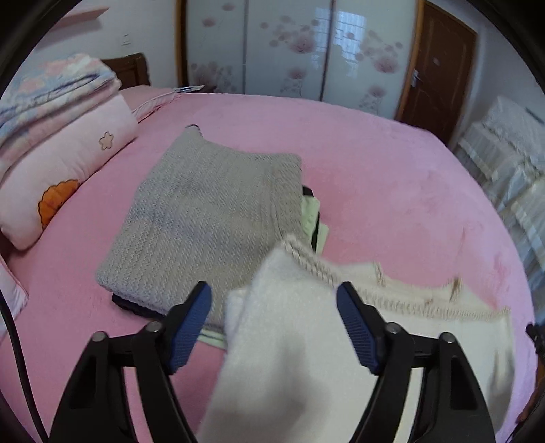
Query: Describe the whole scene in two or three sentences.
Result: A bed with a pink cover fills most of the view, with a folded grey textured item and a cream garment lying on it. A white pillow with an orange design and some folded bedding are on the left. Behind the bed are pale panels with a floral pattern and a brown door, and two black gripper fingers show at the bottom.
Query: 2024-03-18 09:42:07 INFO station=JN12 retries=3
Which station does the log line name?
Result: JN12
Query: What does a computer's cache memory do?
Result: It keeps recently or often used data close to the processor so that it can be reached faster.
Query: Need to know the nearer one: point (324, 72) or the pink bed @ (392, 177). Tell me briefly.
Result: The pink bed @ (392, 177), by the look of it.
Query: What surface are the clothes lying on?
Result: A pink bed cover
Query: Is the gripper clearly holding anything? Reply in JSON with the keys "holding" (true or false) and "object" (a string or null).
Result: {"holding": false, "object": null}
